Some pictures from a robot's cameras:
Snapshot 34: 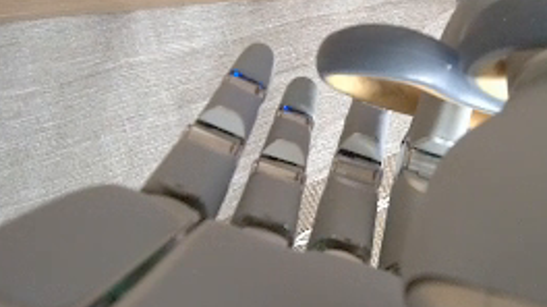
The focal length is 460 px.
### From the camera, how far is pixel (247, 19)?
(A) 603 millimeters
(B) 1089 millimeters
(A) 603 millimeters

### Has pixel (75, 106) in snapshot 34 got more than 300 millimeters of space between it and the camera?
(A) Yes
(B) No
(A) Yes

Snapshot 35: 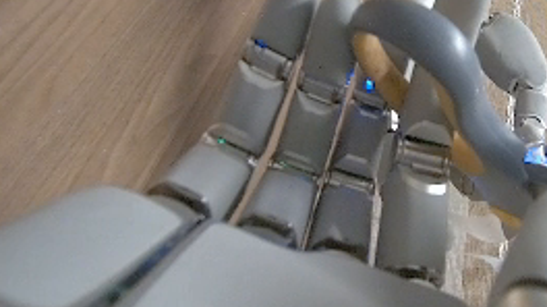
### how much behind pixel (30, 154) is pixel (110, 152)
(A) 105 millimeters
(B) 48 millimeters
(B) 48 millimeters

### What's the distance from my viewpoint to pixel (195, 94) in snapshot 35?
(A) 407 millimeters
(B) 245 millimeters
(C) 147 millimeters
(A) 407 millimeters

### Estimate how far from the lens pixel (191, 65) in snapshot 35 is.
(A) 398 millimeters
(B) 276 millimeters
(A) 398 millimeters

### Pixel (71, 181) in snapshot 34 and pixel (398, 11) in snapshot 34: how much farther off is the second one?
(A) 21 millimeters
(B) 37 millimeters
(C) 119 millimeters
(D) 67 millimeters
(C) 119 millimeters

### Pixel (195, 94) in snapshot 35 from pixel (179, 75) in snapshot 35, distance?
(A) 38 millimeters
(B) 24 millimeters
(B) 24 millimeters

